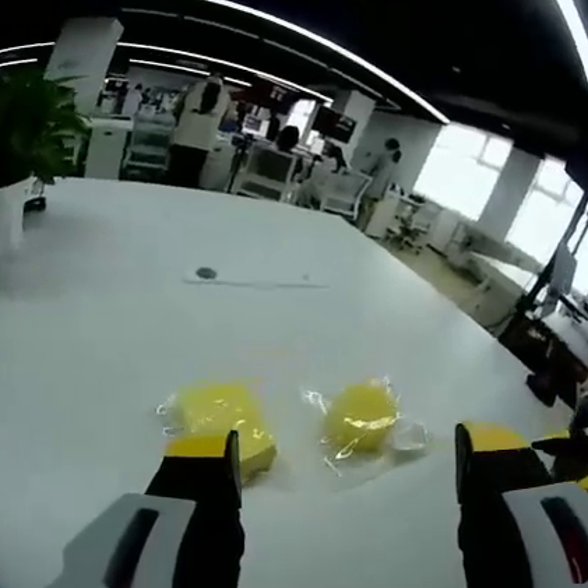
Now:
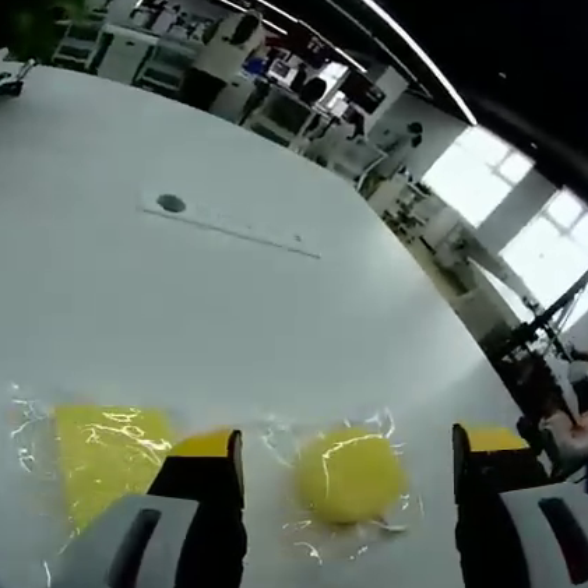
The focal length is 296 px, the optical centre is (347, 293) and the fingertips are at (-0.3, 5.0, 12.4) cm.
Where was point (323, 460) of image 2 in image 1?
[345, 408]
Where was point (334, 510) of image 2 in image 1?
[357, 436]
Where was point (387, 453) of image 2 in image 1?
[390, 400]
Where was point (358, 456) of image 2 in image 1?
[368, 402]
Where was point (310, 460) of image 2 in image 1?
[337, 408]
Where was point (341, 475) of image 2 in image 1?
[359, 417]
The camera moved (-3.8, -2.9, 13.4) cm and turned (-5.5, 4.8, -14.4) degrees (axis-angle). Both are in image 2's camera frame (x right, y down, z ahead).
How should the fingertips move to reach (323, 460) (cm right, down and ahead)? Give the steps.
In image 1: (345, 408)
Lens distortion: too large to triangulate
Depth by eye ~ 18.0 cm
Right of the camera ~ -1.7 cm
Down from the camera ~ 11.4 cm
From the fingertips = (right, down, depth) - fingertips = (-1.7, 11.4, 18.0) - (-0.3, 5.0, 12.4) = (-1.4, 6.4, 5.6) cm
Would the fingertips close on that exact spot? no
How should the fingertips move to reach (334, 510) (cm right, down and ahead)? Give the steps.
In image 1: (357, 436)
Lens distortion: too large to triangulate
Depth by eye ~ 16.2 cm
Right of the camera ~ -0.9 cm
Down from the camera ~ 14.8 cm
From the fingertips = (right, down, depth) - fingertips = (-0.9, 14.8, 16.2) - (-0.3, 5.0, 12.4) = (-0.6, 9.8, 3.8) cm
Would the fingertips close on that exact spot? no
